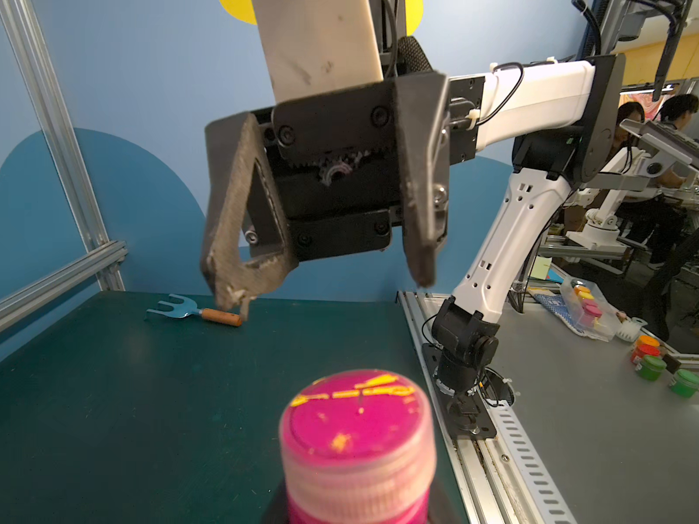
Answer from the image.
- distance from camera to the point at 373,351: 55.3 cm
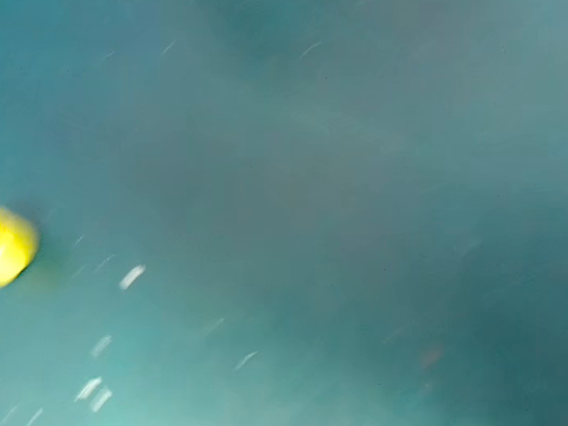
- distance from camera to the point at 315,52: 32.5 cm
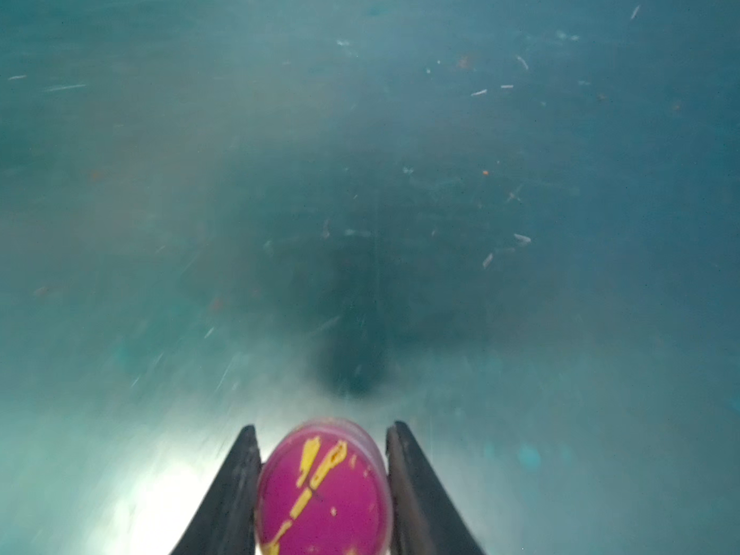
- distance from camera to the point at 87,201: 14.0 cm
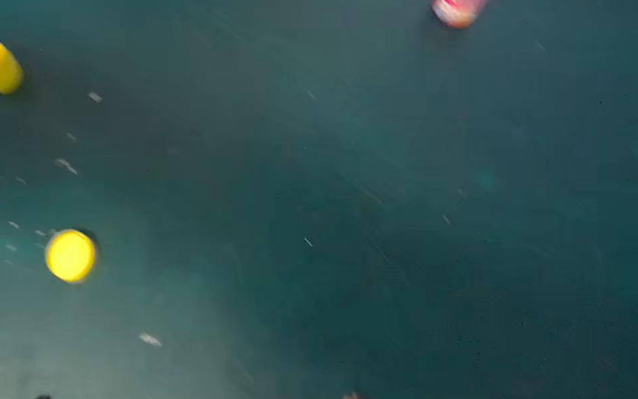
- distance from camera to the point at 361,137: 38.0 cm
